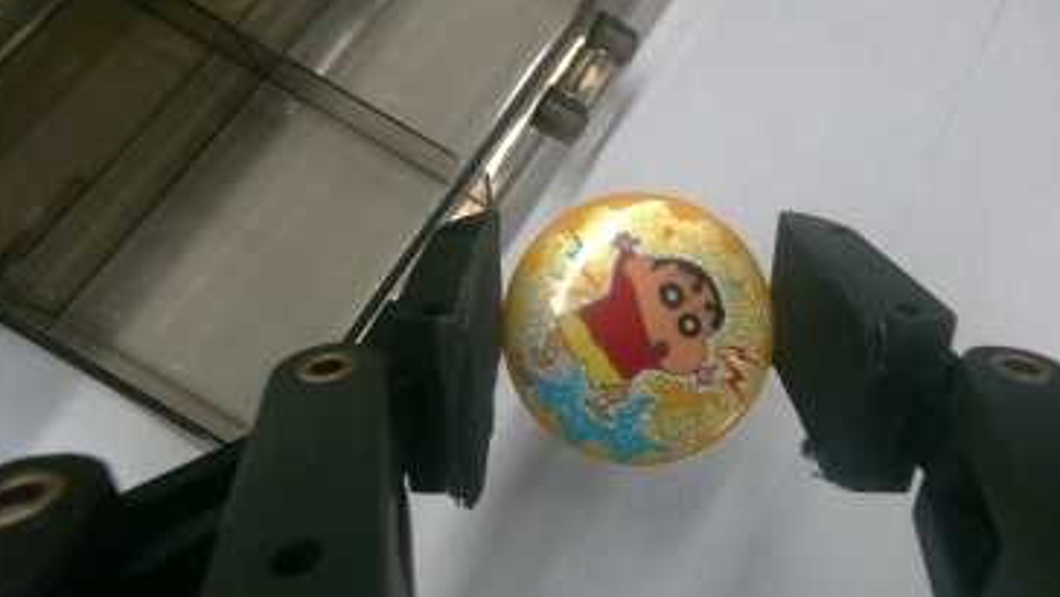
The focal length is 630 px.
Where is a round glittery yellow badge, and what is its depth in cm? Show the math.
Location: (636, 315)
Edge pixels: (505, 329), (770, 329)
Apparent size = 770 - 505 = 265 px
Physical size ≈ 3.9 cm
Distance from the camera = focal length · physical size / apparent size = 630 · 3.9 / 265 = 9.3 cm
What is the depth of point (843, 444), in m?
0.082
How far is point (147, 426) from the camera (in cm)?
13.6
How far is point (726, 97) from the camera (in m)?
0.171
